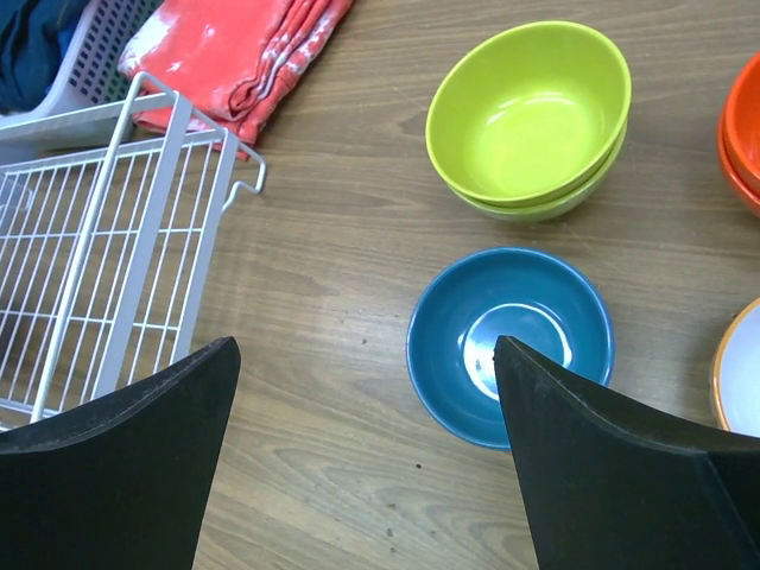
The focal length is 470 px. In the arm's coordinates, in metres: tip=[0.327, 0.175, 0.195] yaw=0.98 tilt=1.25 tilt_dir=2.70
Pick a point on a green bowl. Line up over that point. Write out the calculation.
Green bowl: at (529, 113)
Spot straight below the gripper: (482, 400)
Offset right in the picture ~ 0.053 m
Offset up in the picture ~ 0.175 m
Picture right, in the arm's axes = (cos(yaw), sin(yaw)) = (cos(0.98), sin(0.98)) = (0.557, 0.830)
Picture up, in the arm's axes = (-sin(yaw), cos(yaw)) = (-0.830, 0.557)
Move = offset right * picture right + offset up * picture up = 0.053 * (0.557, 0.830) + 0.175 * (-0.830, 0.557) = (-0.116, 0.141) m
New position = tip + move = (0.327, 0.175) + (-0.116, 0.141) = (0.211, 0.316) m
Distance to move = sqrt((-0.116)**2 + 0.141**2) = 0.183 m
Lined up before moving (within 0.02 m)? 0.183 >= 0.02, so no
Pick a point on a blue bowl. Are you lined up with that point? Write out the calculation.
Blue bowl: at (520, 293)
Spot straight below the gripper: (482, 400)
Offset right in the picture ~ 0.031 m
Offset up in the picture ~ 0.064 m
Picture right, in the arm's axes = (cos(yaw), sin(yaw)) = (cos(0.98), sin(0.98)) = (0.557, 0.830)
Picture up, in the arm's axes = (-sin(yaw), cos(yaw)) = (-0.830, 0.557)
Move = offset right * picture right + offset up * picture up = 0.031 * (0.557, 0.830) + 0.064 * (-0.830, 0.557) = (-0.036, 0.061) m
New position = tip + move = (0.327, 0.175) + (-0.036, 0.061) = (0.291, 0.236) m
Distance to move = sqrt((-0.036)**2 + 0.061**2) = 0.071 m
Lined up (within 0.02 m)? 0.071 >= 0.02, so no
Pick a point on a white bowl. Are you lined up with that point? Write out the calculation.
White bowl: at (738, 359)
Spot straight below the gripper: (482, 400)
Offset right in the picture ~ 0.129 m
Offset up in the picture ~ 0.007 m
Picture right, in the arm's axes = (cos(yaw), sin(yaw)) = (cos(0.98), sin(0.98)) = (0.557, 0.830)
Picture up, in the arm's axes = (-sin(yaw), cos(yaw)) = (-0.830, 0.557)
Move = offset right * picture right + offset up * picture up = 0.129 * (0.557, 0.830) + 0.007 * (-0.830, 0.557) = (0.066, 0.111) m
New position = tip + move = (0.327, 0.175) + (0.066, 0.111) = (0.393, 0.286) m
Distance to move = sqrt(0.066**2 + 0.111**2) = 0.129 m
Lined up (within 0.02 m)? 0.129 >= 0.02, so no
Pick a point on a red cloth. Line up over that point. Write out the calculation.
Red cloth: at (233, 56)
Spot straight below the gripper: (482, 400)
Offset right in the picture ~ -0.206 m
Offset up in the picture ~ 0.334 m
Picture right, in the arm's axes = (cos(yaw), sin(yaw)) = (cos(0.98), sin(0.98)) = (0.557, 0.830)
Picture up, in the arm's axes = (-sin(yaw), cos(yaw)) = (-0.830, 0.557)
Move = offset right * picture right + offset up * picture up = -0.206 * (0.557, 0.830) + 0.334 * (-0.830, 0.557) = (-0.392, 0.015) m
New position = tip + move = (0.327, 0.175) + (-0.392, 0.015) = (-0.065, 0.190) m
Distance to move = sqrt((-0.392)**2 + 0.015**2) = 0.392 m
Lined up before moving (within 0.02 m)? 0.392 >= 0.02, so no
